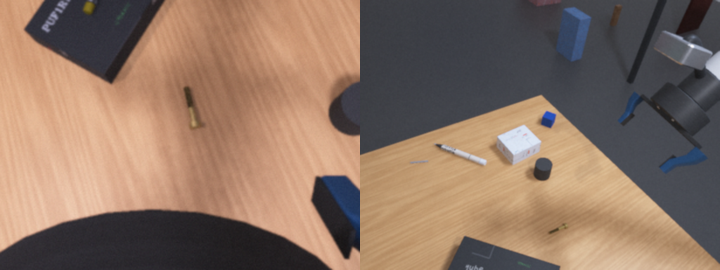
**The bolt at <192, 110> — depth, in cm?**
approx. 36.9 centimetres

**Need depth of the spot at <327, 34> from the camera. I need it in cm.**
approx. 38.4 centimetres

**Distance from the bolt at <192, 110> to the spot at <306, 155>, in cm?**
approx. 10.7 centimetres

